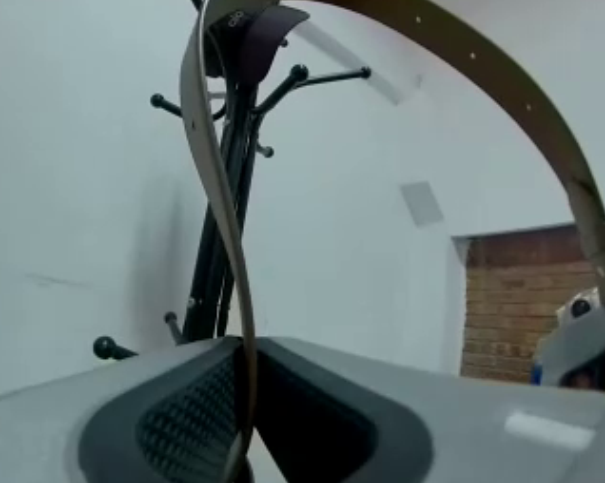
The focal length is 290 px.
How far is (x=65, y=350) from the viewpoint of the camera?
48.5 cm

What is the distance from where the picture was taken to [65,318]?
49.2 cm

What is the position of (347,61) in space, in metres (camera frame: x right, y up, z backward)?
(0.238, 0.831, -1.201)

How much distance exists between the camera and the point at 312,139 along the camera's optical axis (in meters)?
1.00

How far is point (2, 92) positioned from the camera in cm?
38.0

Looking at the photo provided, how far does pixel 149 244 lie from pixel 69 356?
1.047ft

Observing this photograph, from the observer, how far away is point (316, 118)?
40.36 inches

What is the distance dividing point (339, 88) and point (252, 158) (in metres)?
0.95

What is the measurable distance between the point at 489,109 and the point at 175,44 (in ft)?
4.65

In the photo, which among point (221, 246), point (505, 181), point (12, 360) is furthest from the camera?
point (505, 181)

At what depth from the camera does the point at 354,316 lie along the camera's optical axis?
1.10 m

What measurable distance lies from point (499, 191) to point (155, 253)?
137.3cm

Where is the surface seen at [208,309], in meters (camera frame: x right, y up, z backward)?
(-0.113, -0.086, -0.339)

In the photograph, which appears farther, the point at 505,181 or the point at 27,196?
the point at 505,181

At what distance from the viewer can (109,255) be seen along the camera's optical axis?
0.56 metres

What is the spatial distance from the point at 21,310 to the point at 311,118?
1050 millimetres

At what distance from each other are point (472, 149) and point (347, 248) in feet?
2.71

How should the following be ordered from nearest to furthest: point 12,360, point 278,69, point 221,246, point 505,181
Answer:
point 221,246
point 12,360
point 278,69
point 505,181

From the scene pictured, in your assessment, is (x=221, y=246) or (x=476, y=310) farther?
(x=476, y=310)

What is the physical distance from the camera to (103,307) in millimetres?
549

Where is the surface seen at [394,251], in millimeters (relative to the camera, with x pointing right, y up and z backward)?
(412, -51, -1297)

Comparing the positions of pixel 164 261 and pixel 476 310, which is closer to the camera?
pixel 164 261

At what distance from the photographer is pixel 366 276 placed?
1.15 m
